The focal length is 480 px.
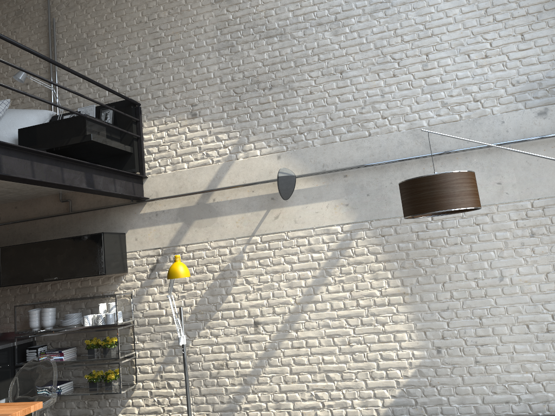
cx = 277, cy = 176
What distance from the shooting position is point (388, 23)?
4.65 metres

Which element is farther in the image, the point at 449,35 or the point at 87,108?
the point at 87,108

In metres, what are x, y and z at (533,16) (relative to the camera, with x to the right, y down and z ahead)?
(2.29, -1.43, 4.28)

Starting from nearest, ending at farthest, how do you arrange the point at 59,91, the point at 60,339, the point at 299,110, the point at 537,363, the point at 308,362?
the point at 537,363, the point at 308,362, the point at 299,110, the point at 60,339, the point at 59,91

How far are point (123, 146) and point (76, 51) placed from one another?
1563 millimetres

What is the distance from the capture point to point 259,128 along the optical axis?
488cm

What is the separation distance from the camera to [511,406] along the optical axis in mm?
3926

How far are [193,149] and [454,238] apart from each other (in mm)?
2714

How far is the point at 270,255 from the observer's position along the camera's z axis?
4.67 m

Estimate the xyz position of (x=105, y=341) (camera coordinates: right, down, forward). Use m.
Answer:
(-1.73, 1.65, 4.81)

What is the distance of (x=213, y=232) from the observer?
16.0 feet

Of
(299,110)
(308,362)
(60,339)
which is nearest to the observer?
(308,362)

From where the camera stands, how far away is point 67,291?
207 inches

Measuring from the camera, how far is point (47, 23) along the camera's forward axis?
5853mm

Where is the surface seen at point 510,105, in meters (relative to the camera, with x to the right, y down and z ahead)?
(2.05, -0.63, 4.23)

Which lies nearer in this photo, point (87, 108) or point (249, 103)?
point (249, 103)

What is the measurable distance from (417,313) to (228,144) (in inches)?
95.7

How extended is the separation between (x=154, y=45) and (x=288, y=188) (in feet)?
7.72

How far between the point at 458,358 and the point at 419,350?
0.32 m

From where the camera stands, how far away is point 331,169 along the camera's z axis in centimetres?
456

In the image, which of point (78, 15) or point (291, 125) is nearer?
point (291, 125)

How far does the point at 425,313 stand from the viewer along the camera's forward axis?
421cm

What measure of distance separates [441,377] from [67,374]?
3795 mm
